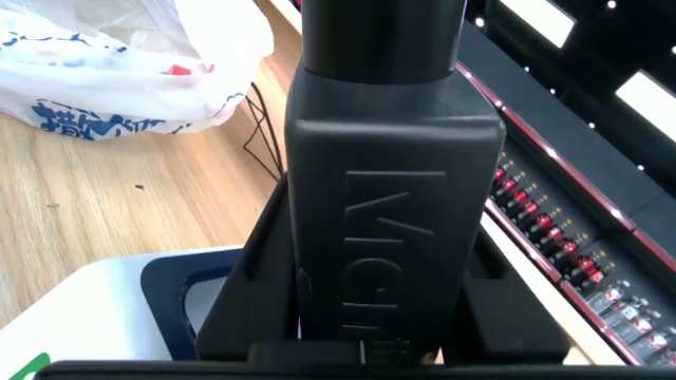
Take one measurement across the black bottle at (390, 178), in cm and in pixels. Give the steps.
Real size ≈ 3.5 cm
Endpoints: (288, 178), (492, 178)
Size in the image = 492 − 288 = 204 px
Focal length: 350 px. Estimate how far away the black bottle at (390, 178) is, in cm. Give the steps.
Distance = focal length × real size / size in the image = 350 × 3.5 / 204 = 6.0 cm
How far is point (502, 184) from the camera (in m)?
1.88
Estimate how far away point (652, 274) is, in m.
1.57
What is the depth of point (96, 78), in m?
0.18
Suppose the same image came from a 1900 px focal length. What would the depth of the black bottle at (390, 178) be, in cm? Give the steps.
Distance = focal length × real size / size in the image = 1900 × 3.5 / 204 = 32.6 cm
